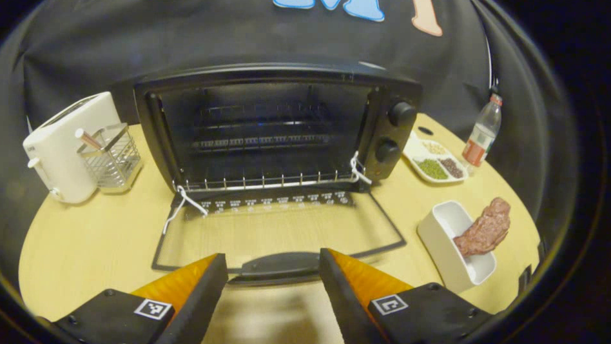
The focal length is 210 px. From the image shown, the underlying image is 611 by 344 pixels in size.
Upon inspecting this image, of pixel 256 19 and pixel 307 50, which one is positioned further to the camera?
pixel 307 50

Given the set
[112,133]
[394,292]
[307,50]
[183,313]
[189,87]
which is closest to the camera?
[183,313]

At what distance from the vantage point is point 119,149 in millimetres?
247

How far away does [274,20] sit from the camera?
0.374 meters

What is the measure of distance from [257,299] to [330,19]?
664 millimetres

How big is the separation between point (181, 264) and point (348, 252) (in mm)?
204

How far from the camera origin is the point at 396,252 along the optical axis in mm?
241

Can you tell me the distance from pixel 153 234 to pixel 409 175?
1.473ft

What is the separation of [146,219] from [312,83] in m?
0.305

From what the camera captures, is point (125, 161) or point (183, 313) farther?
point (125, 161)

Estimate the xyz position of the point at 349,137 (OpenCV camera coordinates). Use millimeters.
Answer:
(60, -52, 270)

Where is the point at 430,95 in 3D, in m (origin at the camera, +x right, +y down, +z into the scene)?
(0.493, -0.313, 0.632)

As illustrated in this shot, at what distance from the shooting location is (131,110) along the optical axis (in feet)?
1.316

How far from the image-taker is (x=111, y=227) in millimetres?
199

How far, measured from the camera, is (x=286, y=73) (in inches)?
6.68

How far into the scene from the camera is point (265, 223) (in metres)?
0.258

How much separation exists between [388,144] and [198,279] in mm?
268

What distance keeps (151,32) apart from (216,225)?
53.4 cm

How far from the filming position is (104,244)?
0.562ft

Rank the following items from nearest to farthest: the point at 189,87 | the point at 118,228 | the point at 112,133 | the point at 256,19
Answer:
the point at 189,87, the point at 118,228, the point at 112,133, the point at 256,19

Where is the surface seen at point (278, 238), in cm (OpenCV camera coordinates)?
(-3.1, 9.4, 24.3)

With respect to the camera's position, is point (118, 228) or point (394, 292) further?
point (118, 228)

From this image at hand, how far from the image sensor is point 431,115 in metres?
0.689
